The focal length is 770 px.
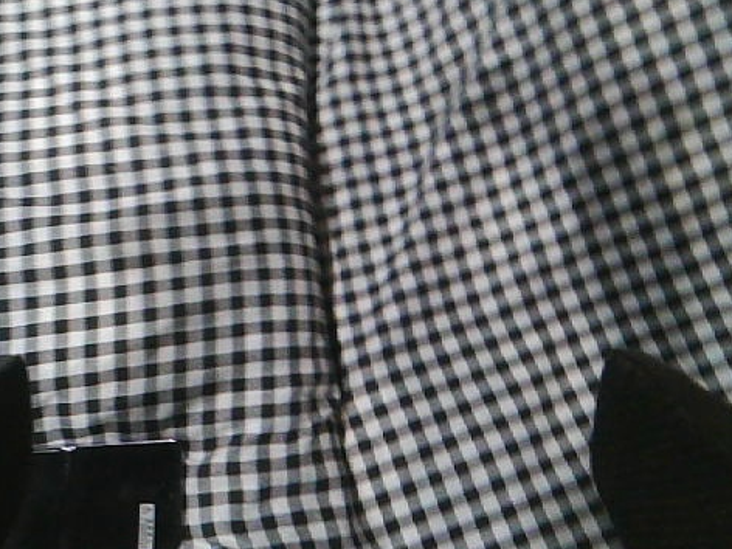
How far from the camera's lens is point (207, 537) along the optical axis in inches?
20.73

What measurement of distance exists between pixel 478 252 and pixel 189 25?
0.307 m

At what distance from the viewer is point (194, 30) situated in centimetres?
62.7

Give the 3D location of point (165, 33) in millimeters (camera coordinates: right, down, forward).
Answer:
(-168, -202, 623)

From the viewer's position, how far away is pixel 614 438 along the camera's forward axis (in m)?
0.121

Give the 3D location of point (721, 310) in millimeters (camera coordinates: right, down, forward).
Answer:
(263, 26, 595)

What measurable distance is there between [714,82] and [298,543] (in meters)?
0.452

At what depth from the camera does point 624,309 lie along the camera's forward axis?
610 mm

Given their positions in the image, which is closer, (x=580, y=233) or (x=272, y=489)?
(x=272, y=489)

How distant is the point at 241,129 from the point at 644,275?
33.3 cm

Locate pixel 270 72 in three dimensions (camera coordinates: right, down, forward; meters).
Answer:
(-0.080, -0.172, 0.637)

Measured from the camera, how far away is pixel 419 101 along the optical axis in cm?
68.1

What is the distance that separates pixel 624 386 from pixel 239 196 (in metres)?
0.486

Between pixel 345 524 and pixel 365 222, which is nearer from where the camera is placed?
pixel 345 524

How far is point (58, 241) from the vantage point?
55.6 centimetres

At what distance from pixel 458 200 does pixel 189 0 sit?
0.940 ft

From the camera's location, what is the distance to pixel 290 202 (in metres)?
0.596

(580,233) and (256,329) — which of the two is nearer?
(256,329)

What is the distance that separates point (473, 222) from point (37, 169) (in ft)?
1.149

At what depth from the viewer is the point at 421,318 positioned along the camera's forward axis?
62.2 cm

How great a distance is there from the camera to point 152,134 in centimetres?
58.8
